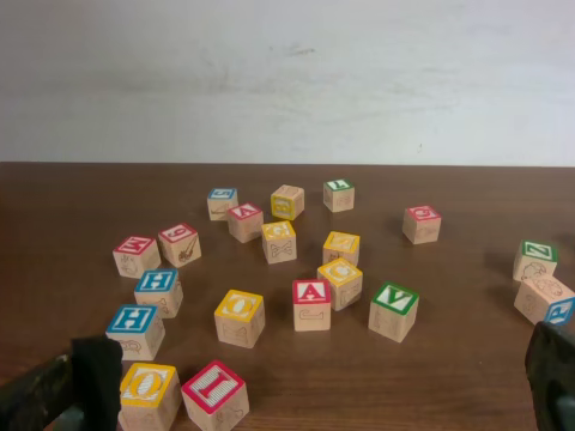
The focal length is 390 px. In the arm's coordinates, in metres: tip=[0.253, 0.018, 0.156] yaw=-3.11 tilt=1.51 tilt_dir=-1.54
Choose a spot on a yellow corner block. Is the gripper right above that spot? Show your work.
Yellow corner block: at (147, 378)
Where the gripper would land: below the picture
Gap right in the picture ≈ -0.105 m
Gap up in the picture ≈ 0.098 m
Picture right, in the arm's axes = (cos(yaw), sin(yaw)) = (cos(-3.11), sin(-3.11)) = (-1.000, -0.032)
Picture up, in the arm's axes = (-sin(yaw), cos(yaw)) = (0.032, -1.000)
Move = gap right · picture right + gap up · picture up = -0.105 · (-1.000, -0.032) + 0.098 · (0.032, -1.000) = (0.108, -0.095) m
Target = tip + move = (0.253, 0.018) + (0.108, -0.095) = (0.361, -0.077) m
Distance to move = √(0.108² + (-0.095)²) = 0.144 m
Lined up (within 0.02 m)? 0.144 ≥ 0.02, so no
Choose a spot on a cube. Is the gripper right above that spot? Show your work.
Cube: at (241, 315)
Where the gripper would land: below the picture
Gap right in the picture ≈ -0.053 m
Gap up in the picture ≈ 0.155 m
Picture right, in the arm's axes = (cos(yaw), sin(yaw)) = (cos(-3.11), sin(-3.11)) = (-1.000, -0.032)
Picture up, in the arm's axes = (-sin(yaw), cos(yaw)) = (0.032, -1.000)
Move = gap right · picture right + gap up · picture up = -0.053 · (-1.000, -0.032) + 0.155 · (0.032, -1.000) = (0.058, -0.153) m
Target = tip + move = (0.253, 0.018) + (0.058, -0.153) = (0.311, -0.135) m
Distance to move = √(0.058² + (-0.153)²) = 0.164 m
Lined up (within 0.02 m)? 0.164 ≥ 0.02, so no
